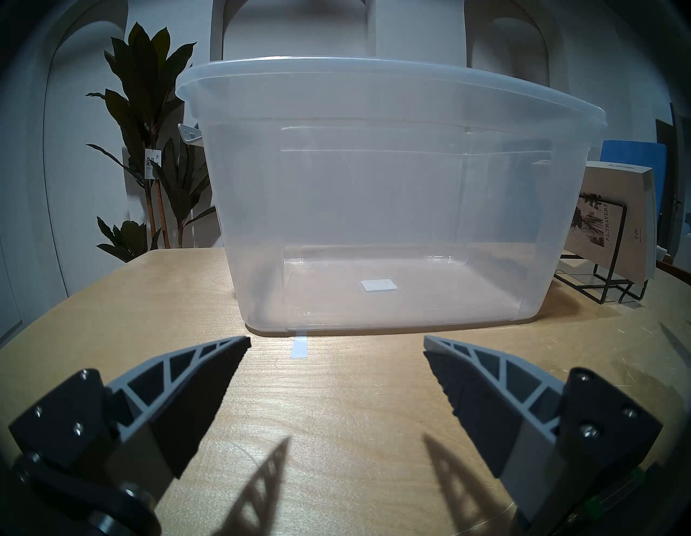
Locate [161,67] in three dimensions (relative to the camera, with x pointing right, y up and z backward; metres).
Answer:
(-0.698, 0.774, -0.841)

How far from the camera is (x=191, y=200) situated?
117.6cm

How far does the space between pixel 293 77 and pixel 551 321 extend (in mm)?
357

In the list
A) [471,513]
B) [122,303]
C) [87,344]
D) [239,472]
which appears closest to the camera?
[471,513]

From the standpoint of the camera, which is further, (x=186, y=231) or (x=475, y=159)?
(x=186, y=231)

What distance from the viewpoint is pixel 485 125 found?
19.1 cm

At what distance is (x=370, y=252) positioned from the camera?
230 millimetres

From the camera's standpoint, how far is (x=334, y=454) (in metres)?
0.145

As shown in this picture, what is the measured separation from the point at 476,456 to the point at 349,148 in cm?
22.3

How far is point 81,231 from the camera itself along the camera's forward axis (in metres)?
1.240

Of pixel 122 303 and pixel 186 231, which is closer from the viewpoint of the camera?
pixel 122 303

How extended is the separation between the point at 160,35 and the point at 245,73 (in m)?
1.090

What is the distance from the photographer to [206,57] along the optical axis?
1058 millimetres

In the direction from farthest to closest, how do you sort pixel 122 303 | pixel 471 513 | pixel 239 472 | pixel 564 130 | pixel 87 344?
pixel 122 303 → pixel 87 344 → pixel 564 130 → pixel 239 472 → pixel 471 513

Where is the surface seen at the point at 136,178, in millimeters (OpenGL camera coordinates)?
(-885, 381, -1024)

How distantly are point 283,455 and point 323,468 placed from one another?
0.025 m

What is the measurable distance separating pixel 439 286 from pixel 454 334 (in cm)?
5.5

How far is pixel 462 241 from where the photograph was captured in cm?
23.3

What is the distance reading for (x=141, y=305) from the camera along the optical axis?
315 millimetres

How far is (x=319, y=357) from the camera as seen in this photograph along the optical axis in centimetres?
23.0

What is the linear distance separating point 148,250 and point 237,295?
4.143 feet

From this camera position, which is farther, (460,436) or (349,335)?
(349,335)

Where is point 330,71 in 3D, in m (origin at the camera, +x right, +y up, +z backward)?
(-0.006, 0.130, -0.163)
